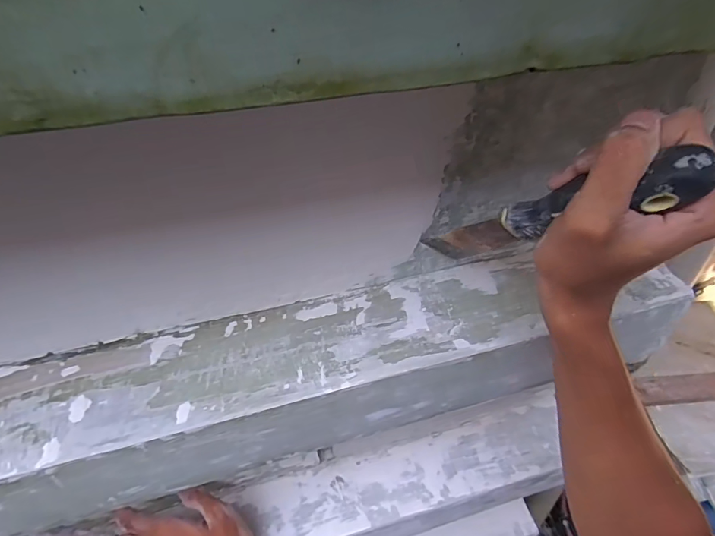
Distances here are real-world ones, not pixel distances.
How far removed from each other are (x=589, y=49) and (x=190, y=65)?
14.1 centimetres

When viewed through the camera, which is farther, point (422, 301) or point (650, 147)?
point (422, 301)

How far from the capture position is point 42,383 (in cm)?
31.3

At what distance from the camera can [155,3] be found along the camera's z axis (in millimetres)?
122

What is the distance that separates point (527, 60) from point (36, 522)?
1.298ft

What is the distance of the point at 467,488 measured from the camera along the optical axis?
0.51 metres

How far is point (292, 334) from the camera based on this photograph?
0.33m

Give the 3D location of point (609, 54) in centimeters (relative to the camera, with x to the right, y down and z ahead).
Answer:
(9.7, -8.2, 16.2)

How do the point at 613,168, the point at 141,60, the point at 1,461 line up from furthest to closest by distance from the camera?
the point at 1,461, the point at 613,168, the point at 141,60

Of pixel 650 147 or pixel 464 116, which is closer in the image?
pixel 650 147

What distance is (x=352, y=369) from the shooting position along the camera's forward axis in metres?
0.30

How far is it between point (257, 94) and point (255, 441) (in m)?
0.24

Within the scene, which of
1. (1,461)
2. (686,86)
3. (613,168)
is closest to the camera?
(613,168)

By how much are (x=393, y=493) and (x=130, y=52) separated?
0.51 m

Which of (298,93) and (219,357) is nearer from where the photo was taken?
(298,93)

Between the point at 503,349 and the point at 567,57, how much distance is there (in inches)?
8.31

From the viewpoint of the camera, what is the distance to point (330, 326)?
1.101 feet

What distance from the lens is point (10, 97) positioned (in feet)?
0.42

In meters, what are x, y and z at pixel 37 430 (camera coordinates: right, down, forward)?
(-0.200, 0.102, 0.288)

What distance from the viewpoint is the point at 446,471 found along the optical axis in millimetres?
525

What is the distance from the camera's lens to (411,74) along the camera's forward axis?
0.15 meters

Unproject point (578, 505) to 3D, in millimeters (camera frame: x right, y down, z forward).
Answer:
(166, 179, 320)

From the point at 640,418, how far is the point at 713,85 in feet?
0.81
